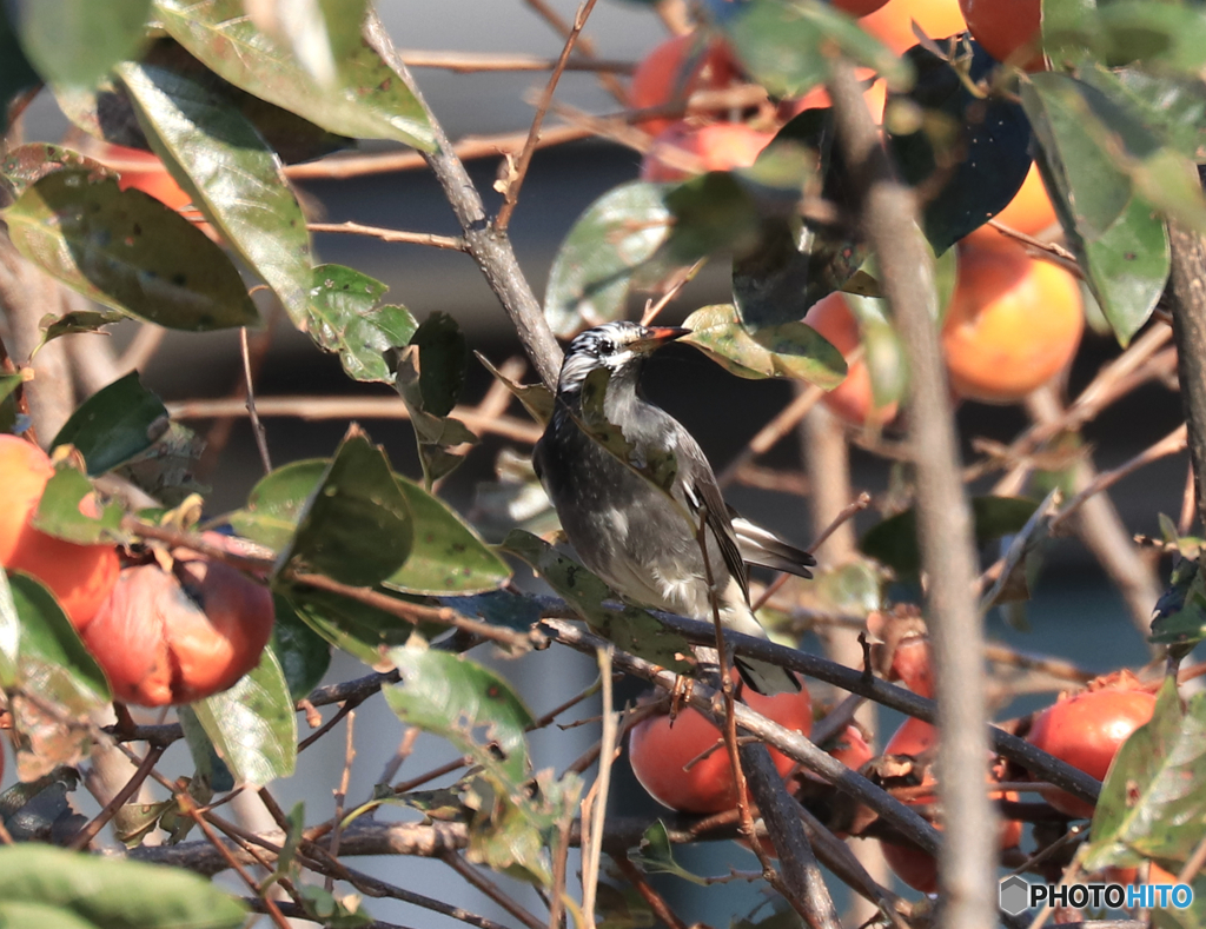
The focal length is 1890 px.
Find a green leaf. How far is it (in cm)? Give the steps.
Position in the image: (169, 53)
Opposite edges: (53, 90), (355, 143)
Span in pixels = sqrt((355 - 53)^2 + (143 - 90)^2) = 307 px
True span ≈ 12.5 cm
Depth = focal length * true span / span in pixels = 1890 * 12.5 / 307 = 77.0 cm
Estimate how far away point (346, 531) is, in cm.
66.3
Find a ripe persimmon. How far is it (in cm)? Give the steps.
Position in the image: (180, 629)
Opposite edges: (98, 661), (271, 596)
Span in pixels = sqrt((271 - 98)^2 + (661 - 596)^2) = 185 px
True span ≈ 7.0 cm
Depth = focal length * true span / span in pixels = 1890 * 7.0 / 185 = 71.5 cm
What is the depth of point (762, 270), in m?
0.779
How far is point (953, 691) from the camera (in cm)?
53.1
